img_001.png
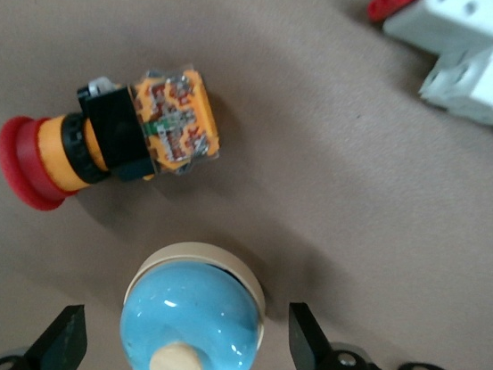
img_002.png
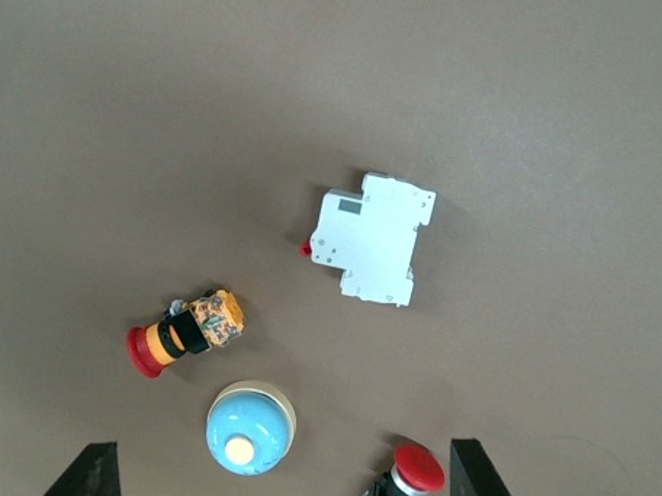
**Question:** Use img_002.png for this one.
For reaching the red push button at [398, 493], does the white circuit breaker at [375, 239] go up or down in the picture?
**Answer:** Down

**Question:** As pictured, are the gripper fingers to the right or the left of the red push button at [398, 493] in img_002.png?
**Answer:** Left

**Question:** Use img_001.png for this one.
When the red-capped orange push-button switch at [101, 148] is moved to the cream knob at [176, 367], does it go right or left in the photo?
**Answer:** Right

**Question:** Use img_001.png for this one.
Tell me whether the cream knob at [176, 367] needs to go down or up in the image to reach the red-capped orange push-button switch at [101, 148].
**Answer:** Up

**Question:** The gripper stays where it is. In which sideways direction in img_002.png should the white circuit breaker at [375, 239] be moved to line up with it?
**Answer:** Left

